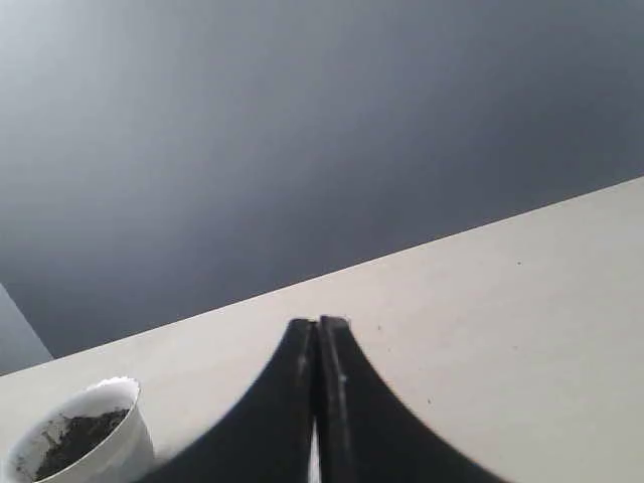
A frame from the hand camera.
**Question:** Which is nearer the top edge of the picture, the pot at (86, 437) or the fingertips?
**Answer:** the fingertips

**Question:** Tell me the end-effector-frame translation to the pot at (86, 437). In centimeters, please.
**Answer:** 21.4 centimeters left, 27.7 centimeters down, 26.7 centimeters forward

